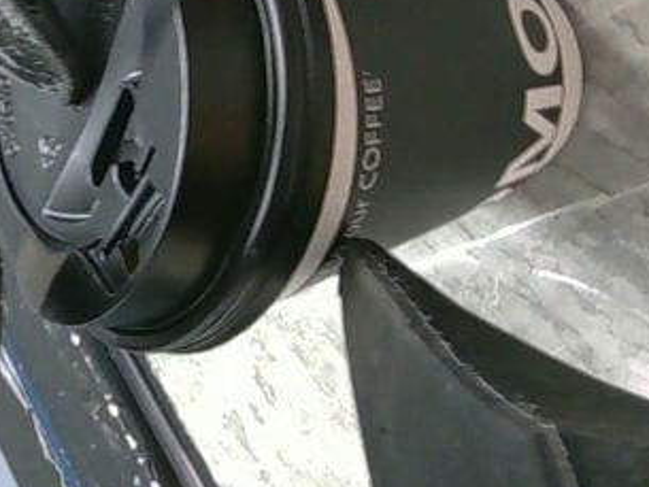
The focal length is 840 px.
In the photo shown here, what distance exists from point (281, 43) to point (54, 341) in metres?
0.32

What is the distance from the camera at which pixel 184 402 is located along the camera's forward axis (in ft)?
1.12

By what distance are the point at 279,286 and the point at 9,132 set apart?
0.216ft

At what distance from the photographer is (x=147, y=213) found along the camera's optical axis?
12.4 centimetres

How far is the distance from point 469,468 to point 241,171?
55 mm

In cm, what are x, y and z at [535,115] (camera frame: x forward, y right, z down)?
(18.5, 4.5, -2.8)

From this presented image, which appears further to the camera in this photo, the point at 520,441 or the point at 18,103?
the point at 18,103

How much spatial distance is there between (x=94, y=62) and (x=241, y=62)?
3.2 centimetres

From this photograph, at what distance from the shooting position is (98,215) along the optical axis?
0.445ft

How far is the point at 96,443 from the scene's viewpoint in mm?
391

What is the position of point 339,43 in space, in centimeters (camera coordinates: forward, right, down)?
(12.7, 0.2, -3.0)

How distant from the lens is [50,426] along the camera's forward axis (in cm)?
41.6

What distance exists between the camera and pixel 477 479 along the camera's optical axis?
3.26 inches

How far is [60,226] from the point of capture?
0.474 feet

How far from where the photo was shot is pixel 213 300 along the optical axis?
129 mm

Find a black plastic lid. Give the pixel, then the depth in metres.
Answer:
(103, 135), 0.135 metres

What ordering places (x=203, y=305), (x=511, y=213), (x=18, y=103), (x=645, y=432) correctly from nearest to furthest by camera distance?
(x=645, y=432), (x=203, y=305), (x=18, y=103), (x=511, y=213)

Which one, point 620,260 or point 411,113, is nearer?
point 411,113
